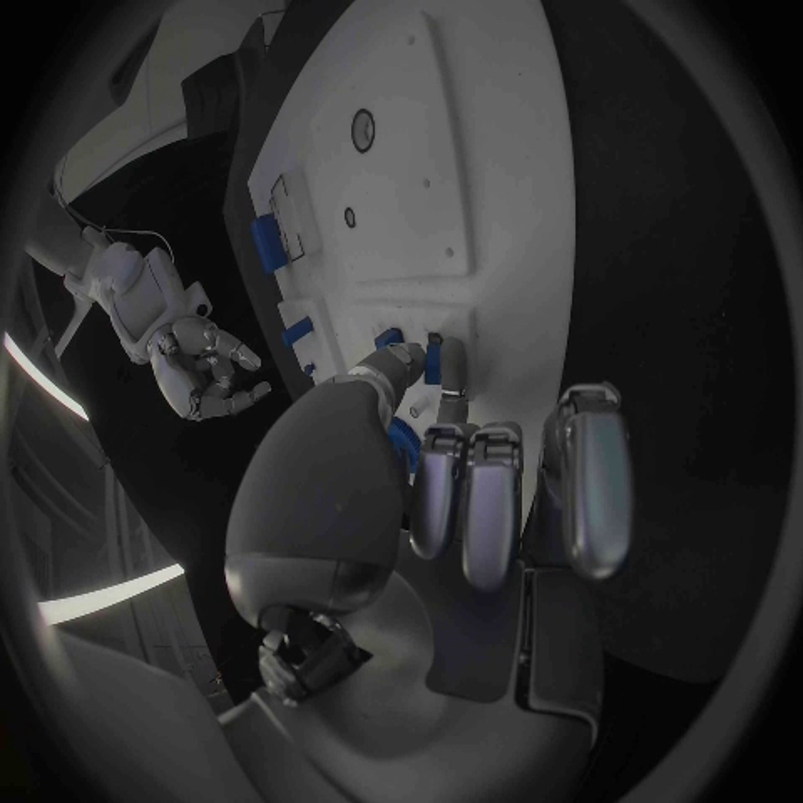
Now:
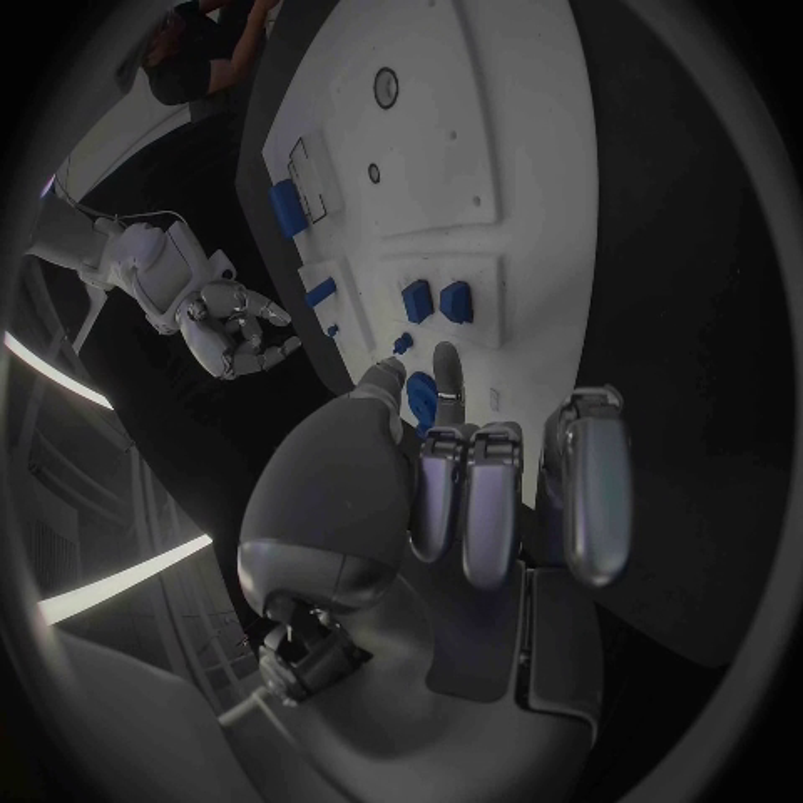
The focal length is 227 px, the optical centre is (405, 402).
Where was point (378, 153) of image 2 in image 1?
[354, 197]
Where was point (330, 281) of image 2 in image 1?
[307, 320]
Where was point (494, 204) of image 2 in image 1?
[467, 256]
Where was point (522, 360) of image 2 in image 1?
[496, 410]
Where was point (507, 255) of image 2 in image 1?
[480, 306]
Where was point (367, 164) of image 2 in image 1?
[343, 208]
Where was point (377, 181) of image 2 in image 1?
[352, 226]
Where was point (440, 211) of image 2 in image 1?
[413, 260]
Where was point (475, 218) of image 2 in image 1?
[448, 269]
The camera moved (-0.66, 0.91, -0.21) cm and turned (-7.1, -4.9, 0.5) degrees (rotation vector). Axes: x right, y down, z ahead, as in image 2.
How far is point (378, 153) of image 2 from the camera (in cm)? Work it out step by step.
Match in image 1: (354, 197)
Lens distortion: too large to triangulate
Estimated depth ~ 11.7 cm
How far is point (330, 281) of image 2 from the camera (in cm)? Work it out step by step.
Match in image 1: (307, 320)
Lens distortion: too large to triangulate
Estimated depth ~ 25.5 cm
